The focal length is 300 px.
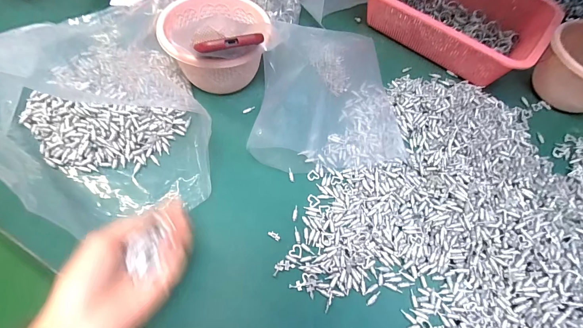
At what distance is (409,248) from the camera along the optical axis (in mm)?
352

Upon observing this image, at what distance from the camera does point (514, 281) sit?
32.7 cm

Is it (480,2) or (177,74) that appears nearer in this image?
(177,74)

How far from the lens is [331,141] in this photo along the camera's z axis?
0.430 meters

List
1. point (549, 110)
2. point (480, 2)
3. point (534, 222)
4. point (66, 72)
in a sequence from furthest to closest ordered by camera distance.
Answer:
point (480, 2) → point (549, 110) → point (66, 72) → point (534, 222)

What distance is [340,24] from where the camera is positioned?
596mm

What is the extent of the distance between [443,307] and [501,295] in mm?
64

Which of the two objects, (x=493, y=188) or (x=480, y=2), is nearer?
(x=493, y=188)

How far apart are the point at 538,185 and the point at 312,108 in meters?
0.322

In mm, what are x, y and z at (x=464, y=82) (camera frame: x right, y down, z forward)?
(302, -142, 528)

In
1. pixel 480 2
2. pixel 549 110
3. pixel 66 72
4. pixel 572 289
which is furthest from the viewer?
pixel 480 2

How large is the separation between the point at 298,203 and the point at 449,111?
278 mm

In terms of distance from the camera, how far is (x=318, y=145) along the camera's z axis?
1.393ft

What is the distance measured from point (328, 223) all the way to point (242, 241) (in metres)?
0.103

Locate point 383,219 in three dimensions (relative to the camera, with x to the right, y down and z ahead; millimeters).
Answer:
(113, 68, 372)

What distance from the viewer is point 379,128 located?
44.7 centimetres

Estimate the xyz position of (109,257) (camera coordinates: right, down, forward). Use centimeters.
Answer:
(-14.3, 7.4, 23.9)

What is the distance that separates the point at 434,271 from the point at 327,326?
138 mm

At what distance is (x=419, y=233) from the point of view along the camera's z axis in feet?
1.203

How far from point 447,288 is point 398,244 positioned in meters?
0.068

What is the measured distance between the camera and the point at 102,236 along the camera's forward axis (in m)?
0.242

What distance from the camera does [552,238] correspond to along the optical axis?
0.356 meters

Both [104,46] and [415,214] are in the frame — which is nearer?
[415,214]
